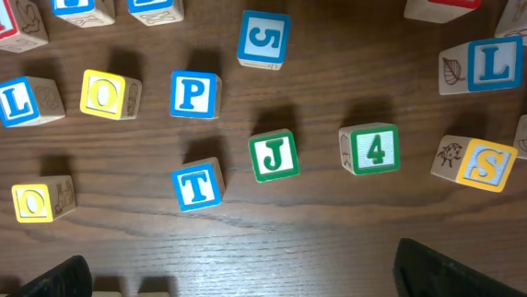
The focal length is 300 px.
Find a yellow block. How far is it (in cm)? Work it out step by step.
Position in the image: (490, 157)
Endpoints: (463, 159), (509, 171)
Size in the image = √((509 - 463)² + (171 - 159)²) = 48 px
Physical size ≈ 2.9 cm
Distance = focal length × physical size / size in the image = 300 × 2.9 / 48 = 18.1 cm
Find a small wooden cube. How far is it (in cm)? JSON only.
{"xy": [44, 199], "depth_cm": 22.1}
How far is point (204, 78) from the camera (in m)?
0.20
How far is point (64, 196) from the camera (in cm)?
23.8
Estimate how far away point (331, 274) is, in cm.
24.3
